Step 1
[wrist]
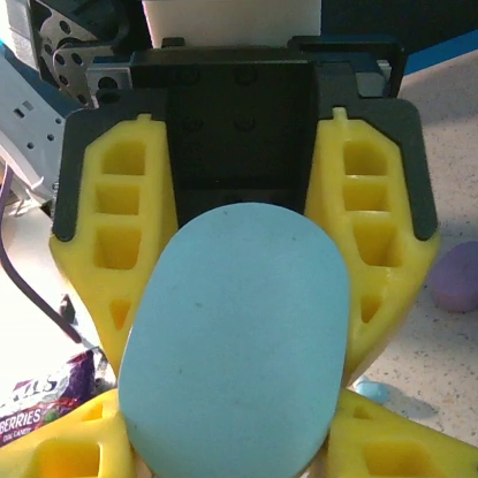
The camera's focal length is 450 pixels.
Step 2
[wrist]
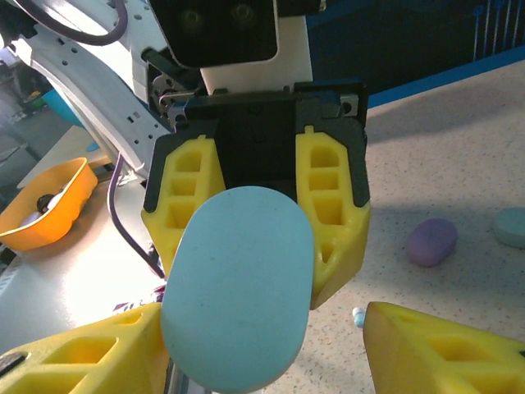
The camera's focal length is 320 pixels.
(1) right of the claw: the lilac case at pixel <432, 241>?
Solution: Yep.
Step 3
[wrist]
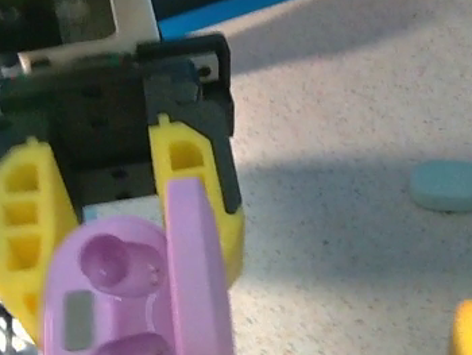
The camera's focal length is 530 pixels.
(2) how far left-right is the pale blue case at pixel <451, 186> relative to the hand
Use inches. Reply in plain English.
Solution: 8.0 inches right to line up with the pale blue case at pixel <451, 186>.
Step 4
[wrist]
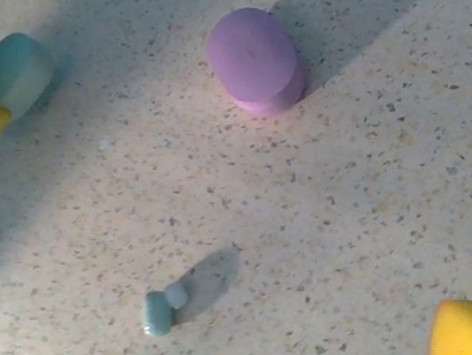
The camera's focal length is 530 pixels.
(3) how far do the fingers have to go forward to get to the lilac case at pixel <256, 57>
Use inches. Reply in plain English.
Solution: Something like 7.1 inches.
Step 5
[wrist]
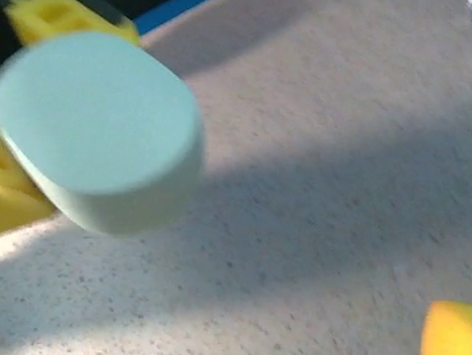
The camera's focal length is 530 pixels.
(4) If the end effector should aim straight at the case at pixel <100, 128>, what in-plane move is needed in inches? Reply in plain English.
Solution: 0.9 inches left and 0.8 inches up.
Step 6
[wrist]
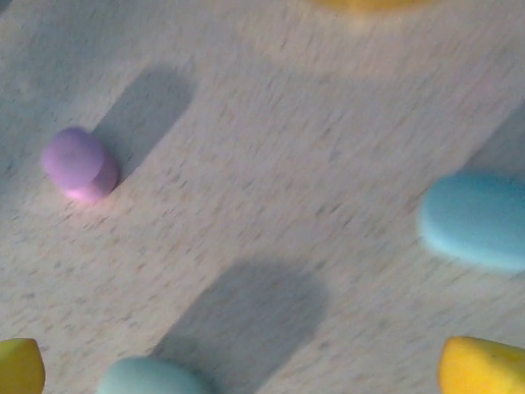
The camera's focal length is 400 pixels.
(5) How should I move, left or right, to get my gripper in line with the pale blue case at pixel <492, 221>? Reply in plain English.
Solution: That's right.
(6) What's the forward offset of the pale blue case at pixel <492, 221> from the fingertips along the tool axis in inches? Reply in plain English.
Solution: About 3.4 inches along the axis.
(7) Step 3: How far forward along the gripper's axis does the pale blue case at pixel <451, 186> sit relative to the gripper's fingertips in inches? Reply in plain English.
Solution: Roughly 11.7 inches.
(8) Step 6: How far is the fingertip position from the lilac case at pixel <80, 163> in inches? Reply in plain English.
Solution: That's about 8.2 inches.
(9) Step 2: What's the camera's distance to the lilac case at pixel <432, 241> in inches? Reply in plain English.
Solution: Estimated at 13.7 inches.
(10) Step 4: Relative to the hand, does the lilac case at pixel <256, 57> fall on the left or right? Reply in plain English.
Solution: Right!
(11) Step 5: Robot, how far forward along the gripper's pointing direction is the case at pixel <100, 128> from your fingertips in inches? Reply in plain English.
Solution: 1.6 inches forward.
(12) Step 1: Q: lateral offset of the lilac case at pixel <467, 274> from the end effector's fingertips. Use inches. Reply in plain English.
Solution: Approximately 6.9 inches right.
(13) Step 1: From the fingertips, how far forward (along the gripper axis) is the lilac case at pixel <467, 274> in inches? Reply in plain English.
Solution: Close to 8.8 inches.
